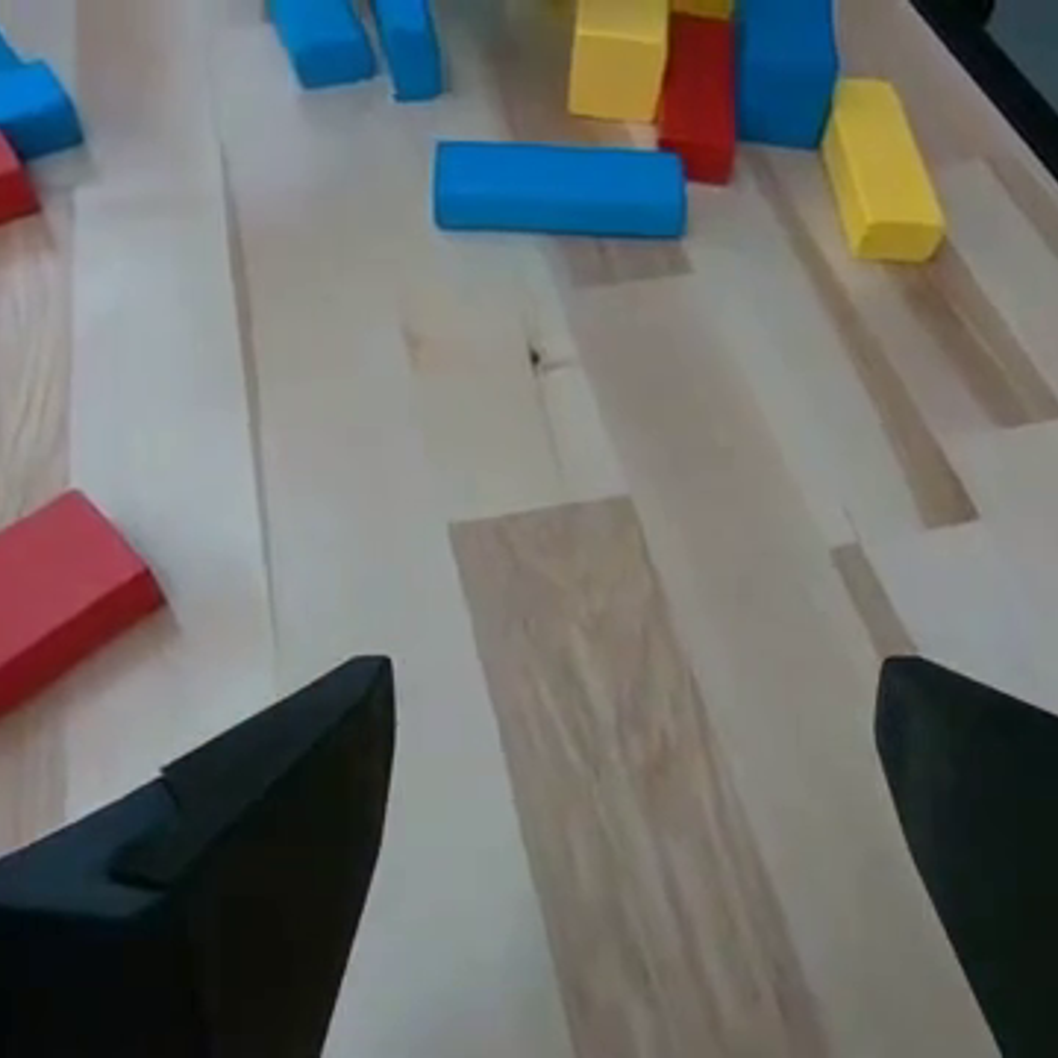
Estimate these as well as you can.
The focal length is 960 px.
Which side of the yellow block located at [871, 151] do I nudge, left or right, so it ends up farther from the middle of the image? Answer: Left
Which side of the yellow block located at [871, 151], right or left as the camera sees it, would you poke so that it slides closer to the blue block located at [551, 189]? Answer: Right
